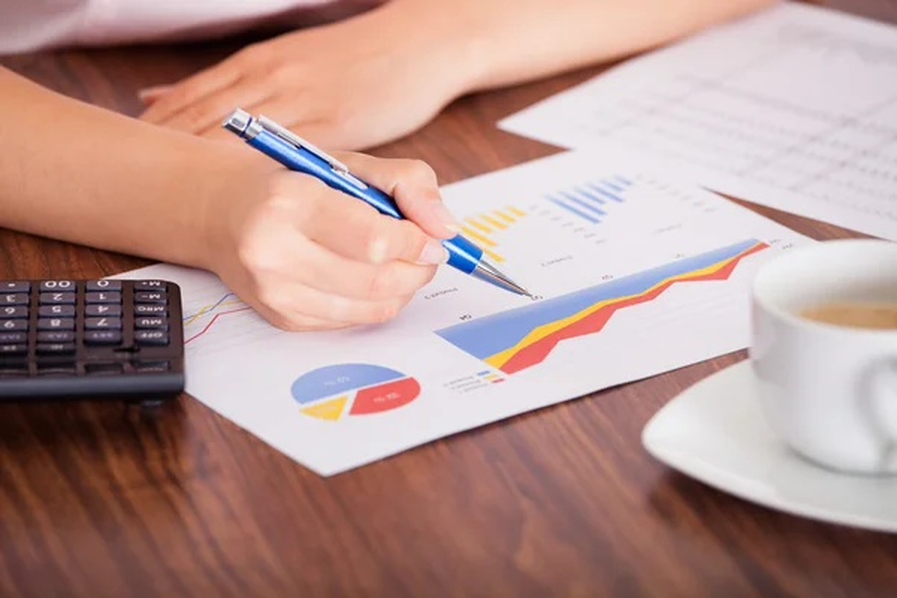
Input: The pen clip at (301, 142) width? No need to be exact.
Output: 3 millimetres
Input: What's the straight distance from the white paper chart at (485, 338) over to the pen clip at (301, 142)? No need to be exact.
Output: 104 millimetres
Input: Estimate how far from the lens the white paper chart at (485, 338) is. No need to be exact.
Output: 771 millimetres
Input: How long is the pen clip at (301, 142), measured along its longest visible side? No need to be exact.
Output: 40 millimetres
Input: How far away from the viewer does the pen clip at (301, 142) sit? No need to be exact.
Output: 760 millimetres
